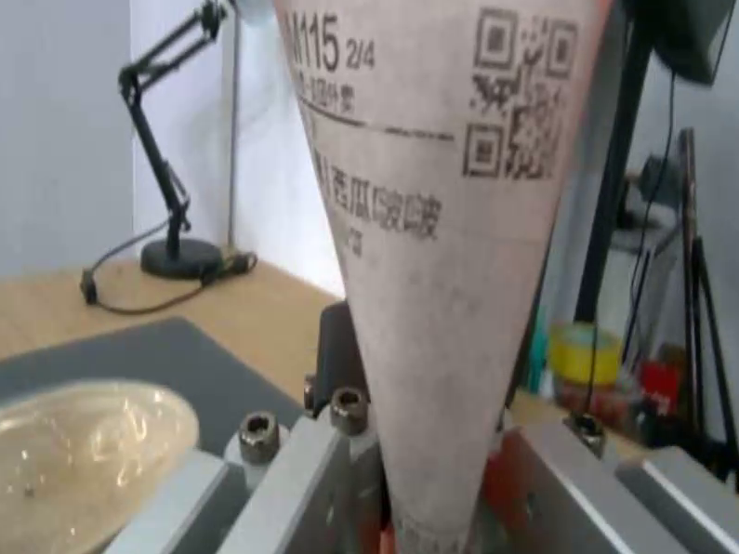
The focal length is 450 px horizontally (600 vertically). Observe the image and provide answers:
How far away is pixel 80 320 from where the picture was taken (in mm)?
598

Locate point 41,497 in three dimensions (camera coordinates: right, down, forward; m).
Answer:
(-0.228, 0.115, 0.296)

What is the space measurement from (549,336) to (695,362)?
67.63 inches

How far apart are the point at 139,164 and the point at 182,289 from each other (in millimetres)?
574

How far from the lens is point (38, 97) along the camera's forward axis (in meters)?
0.99

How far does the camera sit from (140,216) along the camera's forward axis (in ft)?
3.91

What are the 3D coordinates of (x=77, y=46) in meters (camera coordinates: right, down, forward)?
(-0.687, -0.408, 1.033)

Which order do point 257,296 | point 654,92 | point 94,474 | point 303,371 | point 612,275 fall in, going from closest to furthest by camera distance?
point 94,474
point 303,371
point 257,296
point 612,275
point 654,92

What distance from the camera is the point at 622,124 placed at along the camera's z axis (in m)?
1.10

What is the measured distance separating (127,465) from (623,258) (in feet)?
5.01

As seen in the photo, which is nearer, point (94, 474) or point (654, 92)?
point (94, 474)

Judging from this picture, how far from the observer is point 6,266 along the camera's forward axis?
99.6cm

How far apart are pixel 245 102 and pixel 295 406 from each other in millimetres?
617

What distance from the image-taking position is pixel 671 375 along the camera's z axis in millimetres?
2288

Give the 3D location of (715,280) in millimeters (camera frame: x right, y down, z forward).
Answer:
(1699, 13, 2278)

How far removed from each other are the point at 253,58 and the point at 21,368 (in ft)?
2.04

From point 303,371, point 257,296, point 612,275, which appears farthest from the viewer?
point 612,275

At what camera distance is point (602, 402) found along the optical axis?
2.593 feet

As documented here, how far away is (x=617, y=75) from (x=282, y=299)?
2.758 ft

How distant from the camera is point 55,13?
38.83 inches

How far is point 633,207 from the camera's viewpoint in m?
1.72

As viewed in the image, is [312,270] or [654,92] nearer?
[312,270]

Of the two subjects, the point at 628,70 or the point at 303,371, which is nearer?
the point at 303,371
